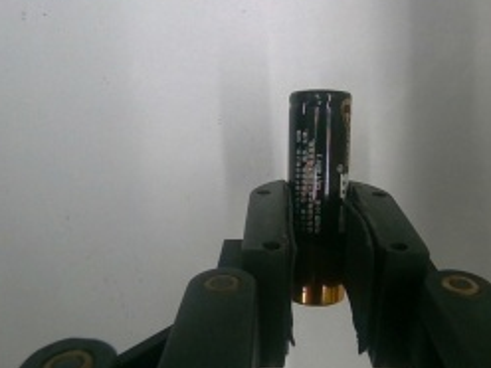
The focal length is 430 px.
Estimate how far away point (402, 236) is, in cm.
8.2
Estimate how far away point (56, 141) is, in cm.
13.4
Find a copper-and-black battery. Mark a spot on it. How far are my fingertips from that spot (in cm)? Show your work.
Where the fingertips would meet: pixel (316, 232), depth ≈ 11.2 cm
Copper-and-black battery: pixel (319, 107), depth ≈ 9.5 cm
Ahead = object depth − fingertip depth = 9.5 − 11.2 = -1.7 cm
Right of the fingertips ≈ -0.1 cm
Down from the fingertips ≈ -2.9 cm
Distance = √(ahead² + right² + down²) = √((-1.7)² + (-0.1)² + (-2.9)²) = 3.4 cm
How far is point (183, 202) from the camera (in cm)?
13.9
